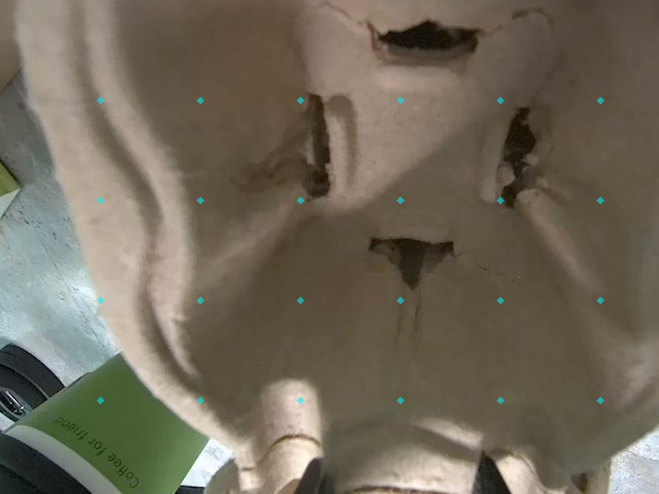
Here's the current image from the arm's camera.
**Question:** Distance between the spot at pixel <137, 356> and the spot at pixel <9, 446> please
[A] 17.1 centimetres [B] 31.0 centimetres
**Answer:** A

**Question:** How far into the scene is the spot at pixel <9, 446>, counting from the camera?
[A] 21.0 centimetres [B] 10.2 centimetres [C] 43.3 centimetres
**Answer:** A

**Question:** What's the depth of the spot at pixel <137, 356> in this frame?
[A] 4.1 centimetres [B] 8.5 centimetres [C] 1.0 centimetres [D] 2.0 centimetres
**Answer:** B

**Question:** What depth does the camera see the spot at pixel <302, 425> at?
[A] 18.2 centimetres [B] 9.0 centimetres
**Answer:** B

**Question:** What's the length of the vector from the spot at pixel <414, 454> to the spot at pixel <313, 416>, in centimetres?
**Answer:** 2.1 centimetres

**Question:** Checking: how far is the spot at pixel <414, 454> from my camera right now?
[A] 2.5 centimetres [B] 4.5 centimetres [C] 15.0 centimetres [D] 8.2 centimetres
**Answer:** D

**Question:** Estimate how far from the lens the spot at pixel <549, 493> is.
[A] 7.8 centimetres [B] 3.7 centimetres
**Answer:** A

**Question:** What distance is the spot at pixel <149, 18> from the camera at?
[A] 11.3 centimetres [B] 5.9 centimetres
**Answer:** B

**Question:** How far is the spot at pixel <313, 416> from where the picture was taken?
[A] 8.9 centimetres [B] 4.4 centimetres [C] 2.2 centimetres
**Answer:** A

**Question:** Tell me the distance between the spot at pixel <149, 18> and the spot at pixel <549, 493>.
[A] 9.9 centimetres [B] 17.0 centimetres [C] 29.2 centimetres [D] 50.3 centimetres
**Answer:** A

